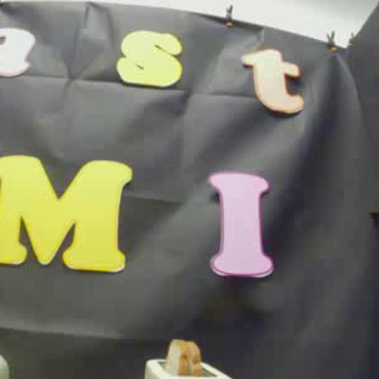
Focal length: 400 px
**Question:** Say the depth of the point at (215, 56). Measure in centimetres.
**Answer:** I'd estimate 121.2 centimetres.

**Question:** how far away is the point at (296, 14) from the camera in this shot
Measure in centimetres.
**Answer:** The point at (296, 14) sits about 135.8 centimetres away.

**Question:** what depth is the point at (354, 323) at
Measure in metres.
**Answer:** Somewhere near 0.964 metres.

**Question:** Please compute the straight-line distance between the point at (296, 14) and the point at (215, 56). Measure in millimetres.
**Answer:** Somewhere around 469 millimetres.

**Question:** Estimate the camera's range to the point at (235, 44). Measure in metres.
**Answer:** Approximately 1.257 metres.

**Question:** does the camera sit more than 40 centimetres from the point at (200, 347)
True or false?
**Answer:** true

